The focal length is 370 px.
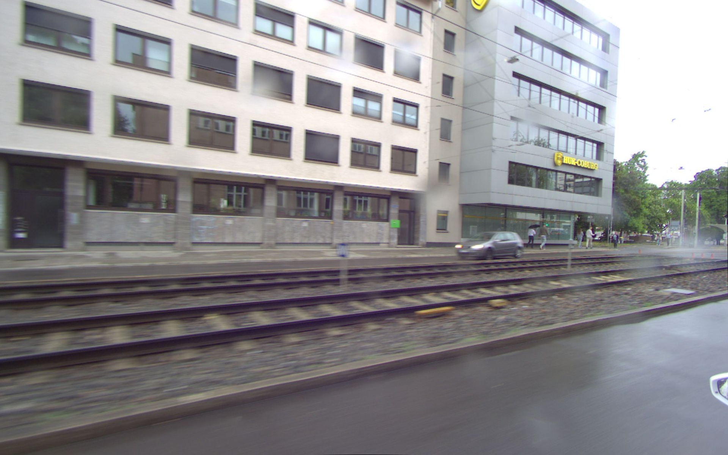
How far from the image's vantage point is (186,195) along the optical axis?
17913 millimetres

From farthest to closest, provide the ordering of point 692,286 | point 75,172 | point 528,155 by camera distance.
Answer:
point 528,155 > point 75,172 > point 692,286

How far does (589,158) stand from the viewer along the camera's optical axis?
31.9m

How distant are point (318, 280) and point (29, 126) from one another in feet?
47.8

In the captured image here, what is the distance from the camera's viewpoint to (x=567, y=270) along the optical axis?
12406 millimetres

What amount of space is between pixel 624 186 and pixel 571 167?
24.9 metres

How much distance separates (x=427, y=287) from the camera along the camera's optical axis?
345 inches

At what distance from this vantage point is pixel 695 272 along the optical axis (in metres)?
14.2

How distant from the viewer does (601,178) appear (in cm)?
3329

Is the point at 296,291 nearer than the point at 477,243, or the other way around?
the point at 296,291

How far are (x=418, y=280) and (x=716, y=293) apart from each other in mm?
7623

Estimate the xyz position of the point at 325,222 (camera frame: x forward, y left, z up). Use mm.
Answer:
(22010, 2453, 465)

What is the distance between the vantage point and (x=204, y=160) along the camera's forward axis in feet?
60.4

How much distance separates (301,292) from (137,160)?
13.1 meters

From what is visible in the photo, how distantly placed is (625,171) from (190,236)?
52244 millimetres

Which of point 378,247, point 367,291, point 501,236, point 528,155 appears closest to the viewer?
point 367,291

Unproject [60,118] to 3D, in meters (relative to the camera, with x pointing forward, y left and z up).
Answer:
(18.98, 15.55, 5.46)

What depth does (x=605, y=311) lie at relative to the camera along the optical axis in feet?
22.1

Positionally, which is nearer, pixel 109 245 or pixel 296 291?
pixel 296 291

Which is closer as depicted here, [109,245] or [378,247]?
[109,245]

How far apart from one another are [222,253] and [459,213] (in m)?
17.7

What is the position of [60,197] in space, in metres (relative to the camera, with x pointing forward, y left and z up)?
(15.90, 13.06, 1.34)

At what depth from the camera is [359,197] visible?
26202 millimetres
